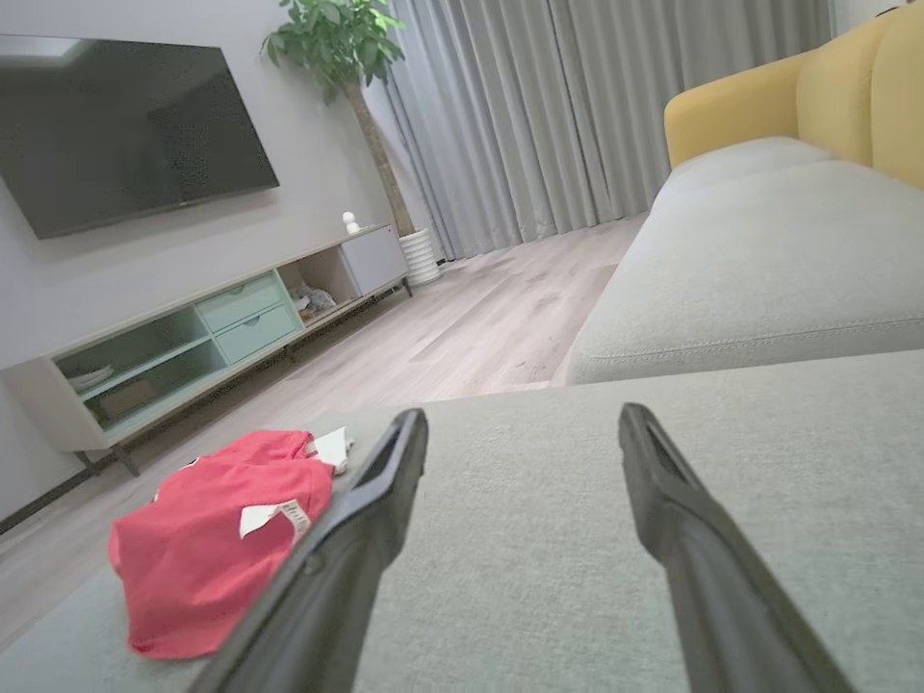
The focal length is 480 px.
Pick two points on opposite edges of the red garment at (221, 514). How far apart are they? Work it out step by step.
Real size ≈ 19.1 cm
Opposite edges: (129, 631), (288, 430)
Size in pixels = √((288 - 129)² + (631 - 430)²) = 256 px
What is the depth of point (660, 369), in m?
0.558
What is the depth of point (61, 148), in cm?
173.3
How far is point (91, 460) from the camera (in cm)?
181.6
